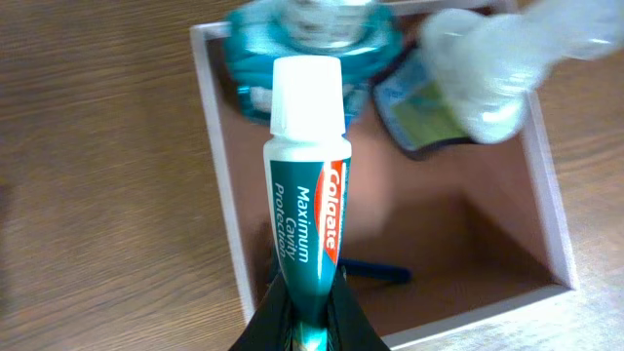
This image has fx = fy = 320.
[request] the spot at (39, 79) further than 10 centimeters from cam
(yes/no)
[reply] Yes
[request] What is the range offset of the spot at (487, 207) behind the spot at (595, 29)? I need it in cm.
[reply] 13.1 centimeters farther.
[request] Please report the distance between the lens and the spot at (442, 271). I need it in cm.
[reply] Around 27.2 centimeters.
[request] Between the spot at (64, 223) and the spot at (452, 110), what's closest to the camera?
[reply] It looks like the spot at (452, 110) is nearer.
[request] Estimate depth: the spot at (453, 20). I need it in cm.
[reply] It's roughly 17.9 centimeters from the lens.
[request] I'd like to know the distance between the spot at (442, 271) and the spot at (452, 110). I need it in cm.
[reply] About 15.4 centimeters.
[request] What's the 3D distance the spot at (64, 223) to the spot at (595, 29)? I need it in cm.
[reply] roughly 32.8 centimeters
